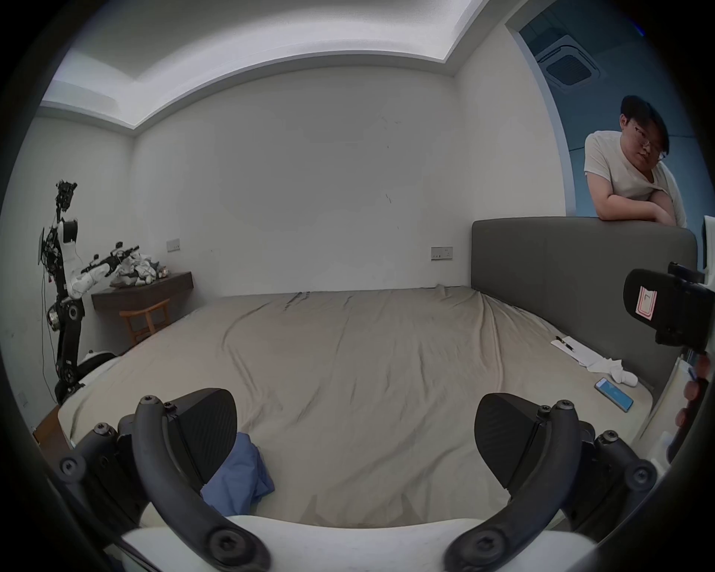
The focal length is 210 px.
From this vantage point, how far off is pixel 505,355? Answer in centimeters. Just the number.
59.2
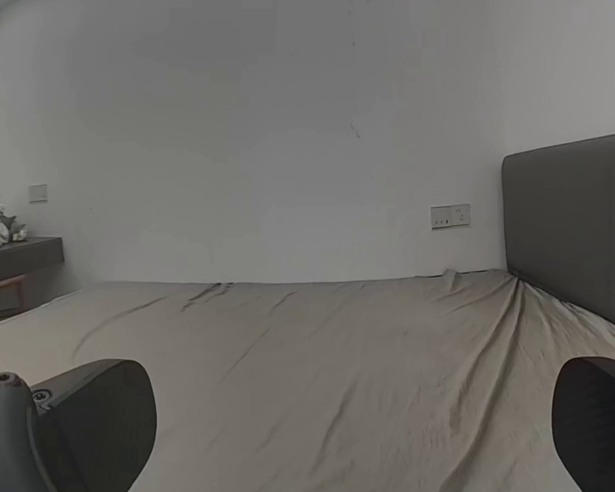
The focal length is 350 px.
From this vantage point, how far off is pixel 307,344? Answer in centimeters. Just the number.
95.3
